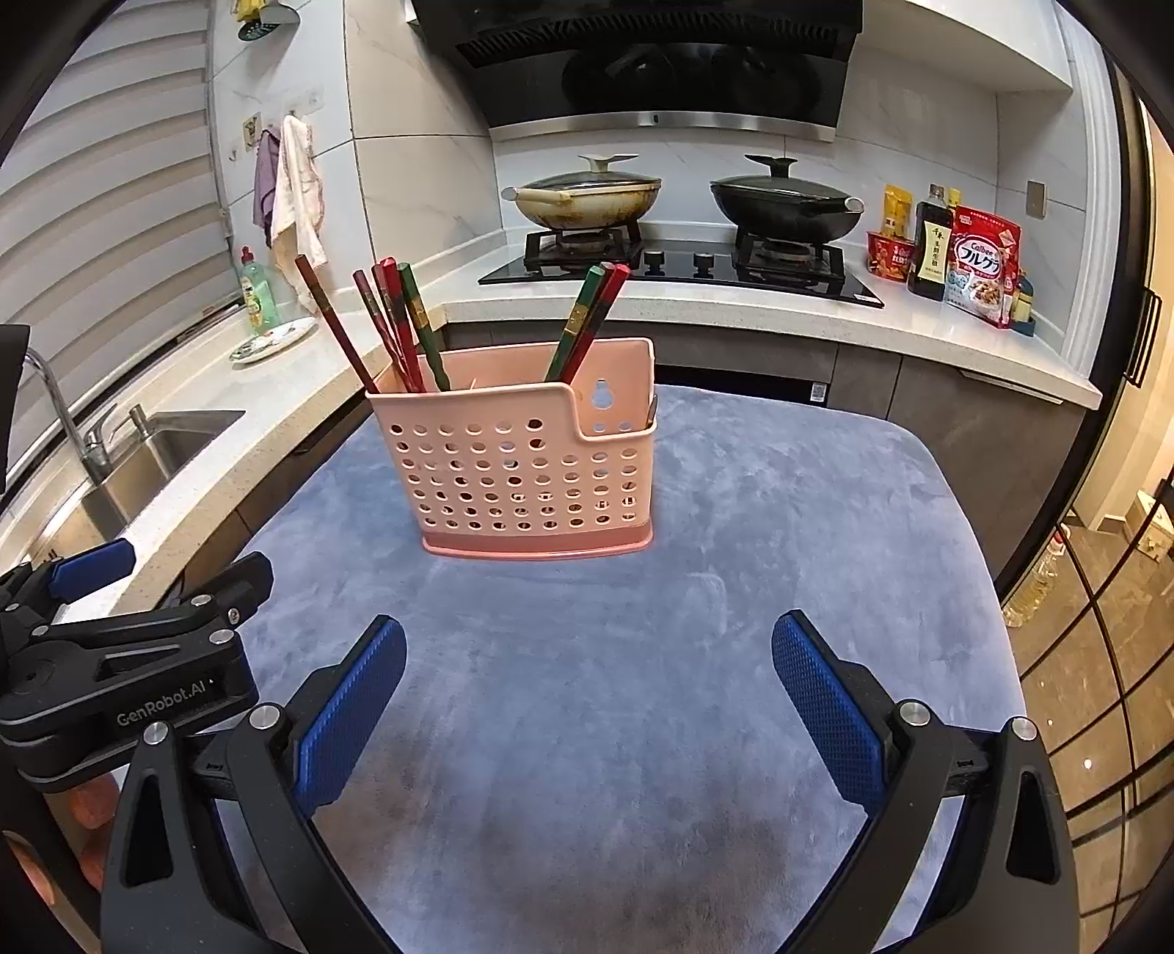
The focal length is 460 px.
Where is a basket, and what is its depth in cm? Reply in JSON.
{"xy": [507, 468], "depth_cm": 29.2}
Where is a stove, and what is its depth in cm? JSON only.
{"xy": [556, 256], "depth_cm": 87.3}
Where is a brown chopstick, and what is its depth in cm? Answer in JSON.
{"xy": [303, 263], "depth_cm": 19.8}
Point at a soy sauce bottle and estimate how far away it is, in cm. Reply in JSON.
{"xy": [935, 220], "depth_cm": 61.4}
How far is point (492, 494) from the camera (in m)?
0.31
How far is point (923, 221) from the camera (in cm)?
63.5
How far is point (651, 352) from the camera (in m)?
0.29
